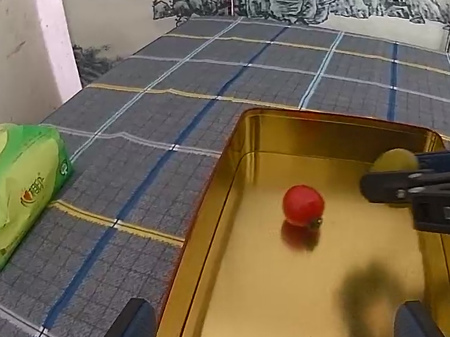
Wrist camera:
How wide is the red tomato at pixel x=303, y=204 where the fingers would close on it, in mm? 30
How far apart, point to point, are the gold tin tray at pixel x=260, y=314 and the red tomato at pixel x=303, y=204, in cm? 8.5
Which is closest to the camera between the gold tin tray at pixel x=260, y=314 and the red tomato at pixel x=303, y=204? gold tin tray
